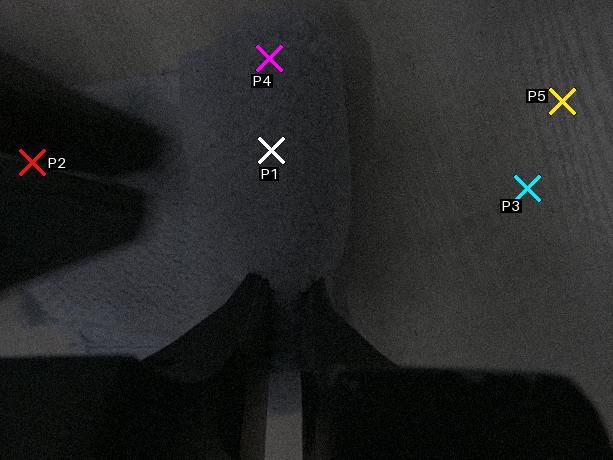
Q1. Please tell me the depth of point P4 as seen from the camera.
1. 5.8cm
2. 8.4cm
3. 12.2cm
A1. 3

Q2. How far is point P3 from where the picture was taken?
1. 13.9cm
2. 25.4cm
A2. 1

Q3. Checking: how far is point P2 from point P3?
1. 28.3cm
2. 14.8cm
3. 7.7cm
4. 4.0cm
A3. 2

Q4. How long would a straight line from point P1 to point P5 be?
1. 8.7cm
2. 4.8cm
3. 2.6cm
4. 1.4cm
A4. 1

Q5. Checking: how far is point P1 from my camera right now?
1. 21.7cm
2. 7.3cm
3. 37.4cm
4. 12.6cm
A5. 4

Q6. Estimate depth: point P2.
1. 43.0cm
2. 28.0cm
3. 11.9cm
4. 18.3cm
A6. 3

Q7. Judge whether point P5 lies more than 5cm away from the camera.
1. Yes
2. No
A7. 1

